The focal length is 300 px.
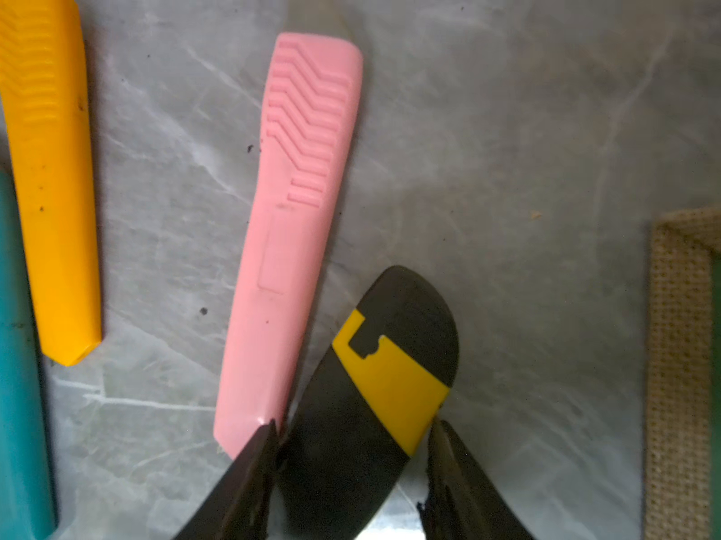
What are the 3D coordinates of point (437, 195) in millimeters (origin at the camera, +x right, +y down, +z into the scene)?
(28, -26, 115)

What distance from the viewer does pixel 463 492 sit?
6.9 centimetres

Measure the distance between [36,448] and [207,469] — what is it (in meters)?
0.065

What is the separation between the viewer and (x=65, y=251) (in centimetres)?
10.9

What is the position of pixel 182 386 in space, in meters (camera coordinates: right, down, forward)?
(-0.069, 0.042, 0.114)

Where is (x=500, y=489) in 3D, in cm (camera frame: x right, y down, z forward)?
(4.8, 7.1, 10.7)

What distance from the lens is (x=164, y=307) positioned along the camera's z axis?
0.116 meters

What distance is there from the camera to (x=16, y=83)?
110 mm

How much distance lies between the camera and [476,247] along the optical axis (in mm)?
113

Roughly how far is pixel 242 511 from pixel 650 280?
0.141 metres

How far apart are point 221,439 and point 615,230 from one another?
0.156 metres

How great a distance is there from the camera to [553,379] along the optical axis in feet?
0.357

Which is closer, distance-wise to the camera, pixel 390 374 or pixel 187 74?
pixel 390 374

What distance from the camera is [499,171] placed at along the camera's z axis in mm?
115

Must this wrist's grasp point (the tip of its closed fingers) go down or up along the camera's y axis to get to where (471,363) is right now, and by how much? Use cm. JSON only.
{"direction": "up", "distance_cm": 1.9}

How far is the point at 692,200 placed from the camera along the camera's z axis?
11.1cm

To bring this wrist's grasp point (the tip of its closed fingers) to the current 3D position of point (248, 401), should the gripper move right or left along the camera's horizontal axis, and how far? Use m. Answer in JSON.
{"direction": "left", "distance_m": 0.035}

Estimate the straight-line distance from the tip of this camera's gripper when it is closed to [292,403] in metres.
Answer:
0.027

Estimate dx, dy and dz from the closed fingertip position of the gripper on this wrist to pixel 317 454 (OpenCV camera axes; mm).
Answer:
(-9, 1, -6)

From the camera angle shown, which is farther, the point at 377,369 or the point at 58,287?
the point at 58,287

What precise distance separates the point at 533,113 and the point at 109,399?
192 millimetres

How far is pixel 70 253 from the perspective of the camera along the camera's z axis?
0.358ft

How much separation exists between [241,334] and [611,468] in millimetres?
132

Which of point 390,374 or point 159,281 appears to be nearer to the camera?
point 390,374

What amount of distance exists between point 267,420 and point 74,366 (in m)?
0.085
